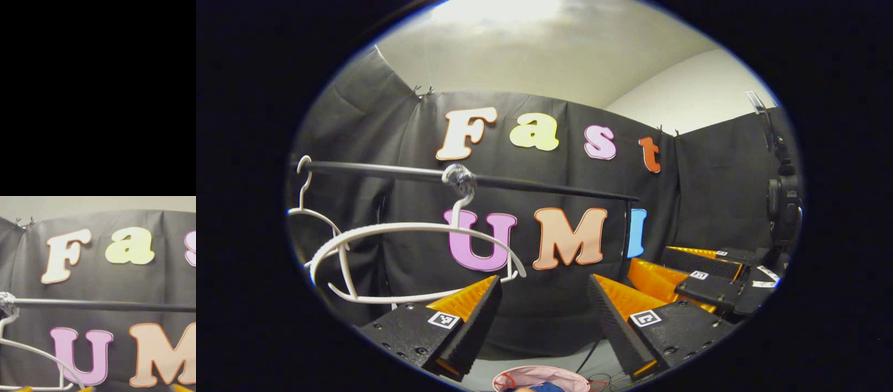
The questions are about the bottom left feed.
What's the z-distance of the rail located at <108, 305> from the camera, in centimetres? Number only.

31.4

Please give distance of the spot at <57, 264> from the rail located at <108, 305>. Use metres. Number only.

0.648

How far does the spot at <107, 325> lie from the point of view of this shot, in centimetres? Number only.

69.4

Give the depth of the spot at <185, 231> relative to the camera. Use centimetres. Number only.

76.7

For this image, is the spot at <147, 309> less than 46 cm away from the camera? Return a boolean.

true

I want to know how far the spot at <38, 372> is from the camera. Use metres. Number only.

0.714

